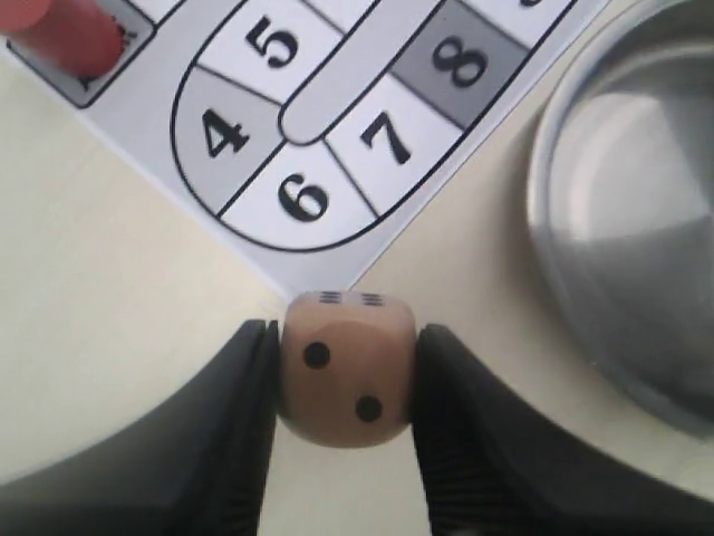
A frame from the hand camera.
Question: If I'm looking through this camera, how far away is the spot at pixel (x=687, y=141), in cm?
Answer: 23.9 cm

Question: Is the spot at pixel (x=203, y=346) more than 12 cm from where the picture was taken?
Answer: Yes

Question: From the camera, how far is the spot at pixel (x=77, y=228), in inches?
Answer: 9.7 in

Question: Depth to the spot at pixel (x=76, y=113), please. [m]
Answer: 0.248 m

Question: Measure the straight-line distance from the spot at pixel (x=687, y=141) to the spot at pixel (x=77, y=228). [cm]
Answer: 26.9 cm

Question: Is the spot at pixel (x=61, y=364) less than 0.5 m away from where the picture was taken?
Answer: Yes

